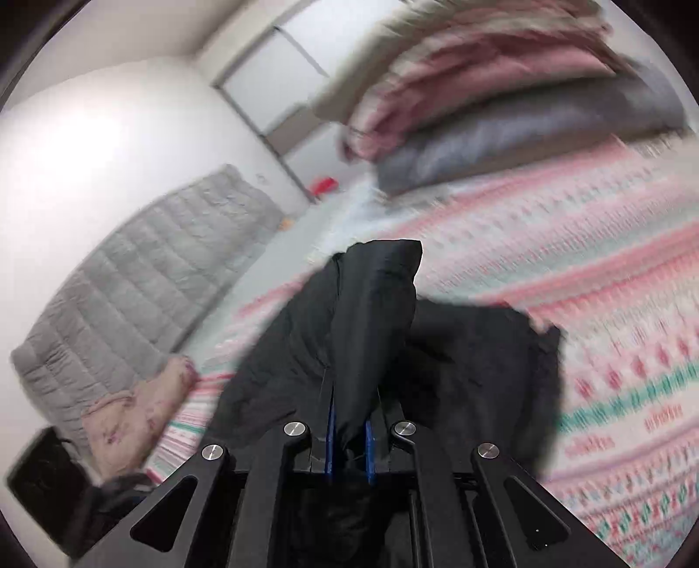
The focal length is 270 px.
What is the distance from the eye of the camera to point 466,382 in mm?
181

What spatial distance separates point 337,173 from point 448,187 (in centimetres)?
157.3

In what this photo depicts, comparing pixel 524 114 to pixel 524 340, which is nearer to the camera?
pixel 524 340

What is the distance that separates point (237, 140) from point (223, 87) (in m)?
0.680

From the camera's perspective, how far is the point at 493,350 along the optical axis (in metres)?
0.196

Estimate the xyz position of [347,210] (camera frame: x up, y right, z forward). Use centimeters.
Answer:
(30.1, -1.8, 90.7)

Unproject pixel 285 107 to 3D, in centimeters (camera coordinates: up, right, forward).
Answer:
(144.7, -51.2, 163.5)

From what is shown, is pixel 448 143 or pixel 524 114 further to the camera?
pixel 448 143

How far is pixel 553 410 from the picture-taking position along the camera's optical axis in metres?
0.145

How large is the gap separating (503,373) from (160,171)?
1.738 metres

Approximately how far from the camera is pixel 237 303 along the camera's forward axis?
97.7 centimetres

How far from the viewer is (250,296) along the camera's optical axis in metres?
0.930

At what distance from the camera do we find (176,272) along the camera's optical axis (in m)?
0.993

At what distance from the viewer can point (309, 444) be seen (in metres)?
0.071

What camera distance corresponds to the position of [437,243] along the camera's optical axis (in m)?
0.413

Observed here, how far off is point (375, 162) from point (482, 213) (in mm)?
286

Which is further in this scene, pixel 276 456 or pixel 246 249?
pixel 246 249

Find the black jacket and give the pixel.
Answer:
(375,314)

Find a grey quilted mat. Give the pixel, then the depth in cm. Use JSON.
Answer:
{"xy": [131, 296], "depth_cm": 80.4}
